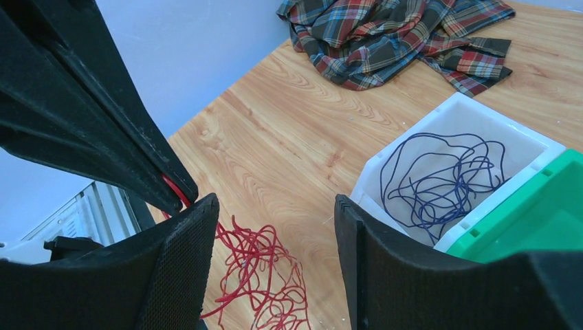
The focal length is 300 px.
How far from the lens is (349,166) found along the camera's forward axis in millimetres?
436

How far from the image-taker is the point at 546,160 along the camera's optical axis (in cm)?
27.4

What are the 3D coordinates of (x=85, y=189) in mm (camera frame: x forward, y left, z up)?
(624, 433, -56)

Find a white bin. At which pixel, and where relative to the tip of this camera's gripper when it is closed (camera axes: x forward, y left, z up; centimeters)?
(474,113), offset (18.2, -21.6, 7.5)

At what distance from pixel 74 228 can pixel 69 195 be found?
3.59 inches

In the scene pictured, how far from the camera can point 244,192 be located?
0.477 meters

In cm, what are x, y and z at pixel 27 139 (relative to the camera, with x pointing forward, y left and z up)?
(12.0, 10.7, 1.0)

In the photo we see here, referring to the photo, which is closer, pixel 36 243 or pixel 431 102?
pixel 36 243

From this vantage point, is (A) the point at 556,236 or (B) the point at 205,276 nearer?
(B) the point at 205,276

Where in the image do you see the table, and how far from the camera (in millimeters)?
[276, 137], 519 millimeters

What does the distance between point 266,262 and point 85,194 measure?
0.455 meters

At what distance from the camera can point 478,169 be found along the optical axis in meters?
0.358

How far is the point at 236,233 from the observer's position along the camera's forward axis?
1.439 feet

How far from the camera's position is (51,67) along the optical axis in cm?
8.8

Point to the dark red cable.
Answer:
(258, 274)

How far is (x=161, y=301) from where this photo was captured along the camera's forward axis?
0.273 feet

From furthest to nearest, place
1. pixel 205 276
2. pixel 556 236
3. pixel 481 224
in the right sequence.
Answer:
1. pixel 556 236
2. pixel 481 224
3. pixel 205 276

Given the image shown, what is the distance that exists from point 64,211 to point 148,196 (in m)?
0.641

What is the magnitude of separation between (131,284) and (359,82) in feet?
1.618

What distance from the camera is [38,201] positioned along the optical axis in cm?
58.5
